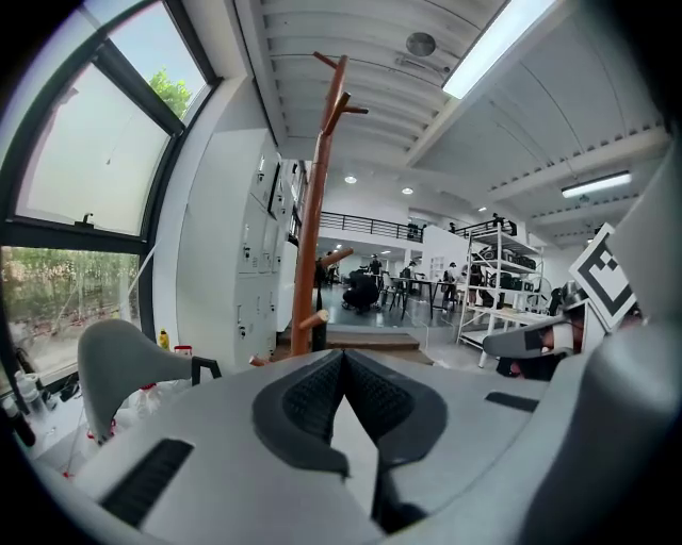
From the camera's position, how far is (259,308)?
1.12 metres

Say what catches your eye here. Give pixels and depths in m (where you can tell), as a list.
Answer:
- umbrella (319, 328)
- stand (310, 266): 0.277 m

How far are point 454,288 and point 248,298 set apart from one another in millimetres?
5244

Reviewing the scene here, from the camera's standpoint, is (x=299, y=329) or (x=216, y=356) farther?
(x=216, y=356)

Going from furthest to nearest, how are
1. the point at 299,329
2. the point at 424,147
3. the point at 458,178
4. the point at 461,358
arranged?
the point at 458,178
the point at 461,358
the point at 424,147
the point at 299,329

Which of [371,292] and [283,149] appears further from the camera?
[371,292]

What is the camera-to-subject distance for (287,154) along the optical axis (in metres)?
1.97

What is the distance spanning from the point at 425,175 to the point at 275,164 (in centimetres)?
233.9

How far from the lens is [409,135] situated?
1.65 metres

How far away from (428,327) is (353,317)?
1.26 m

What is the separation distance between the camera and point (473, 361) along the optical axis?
66.12 inches

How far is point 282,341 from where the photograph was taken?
169.5 centimetres

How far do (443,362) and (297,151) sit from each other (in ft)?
11.58

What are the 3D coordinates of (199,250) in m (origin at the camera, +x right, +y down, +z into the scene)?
(-0.774, -0.123, 0.714)

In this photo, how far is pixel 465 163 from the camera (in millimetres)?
1830

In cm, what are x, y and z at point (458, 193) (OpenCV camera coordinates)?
(210.1, -142.8, 232.2)

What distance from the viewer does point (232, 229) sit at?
0.73m

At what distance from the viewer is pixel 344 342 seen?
1.83 metres
